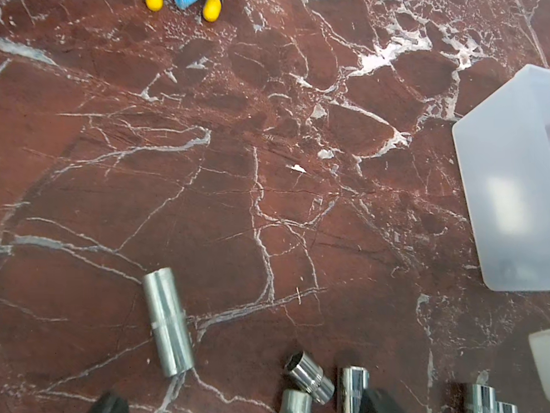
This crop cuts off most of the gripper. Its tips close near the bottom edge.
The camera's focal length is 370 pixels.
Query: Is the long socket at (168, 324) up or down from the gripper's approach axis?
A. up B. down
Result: B.
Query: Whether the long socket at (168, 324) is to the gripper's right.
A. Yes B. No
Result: B.
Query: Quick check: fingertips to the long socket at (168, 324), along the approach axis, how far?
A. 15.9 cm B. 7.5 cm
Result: B.
